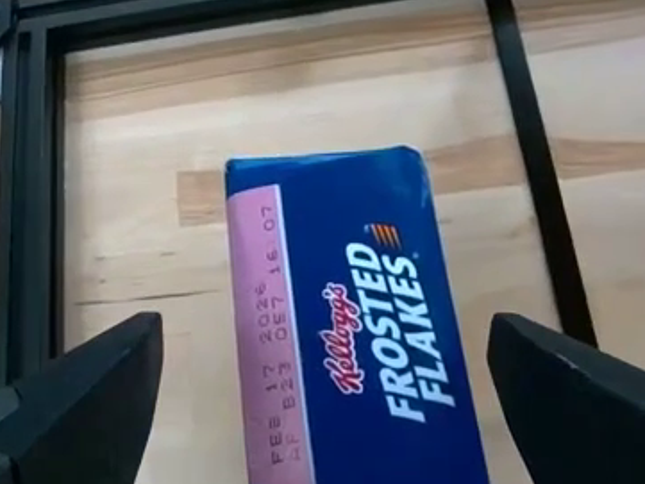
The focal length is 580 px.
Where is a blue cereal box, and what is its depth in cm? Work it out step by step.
Location: (358, 352)
Opposite edges: (238, 355), (460, 335)
Size in pixels = √((460 − 238)² + (355 − 335)²) = 223 px
Actual size ≈ 4.1 cm
Distance from the camera = focal length × actual size ÷ size in pixels = 580 × 4.1 ÷ 223 = 10.7 cm
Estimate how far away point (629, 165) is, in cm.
23.2
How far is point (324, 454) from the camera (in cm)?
10.0
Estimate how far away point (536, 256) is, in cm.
22.5
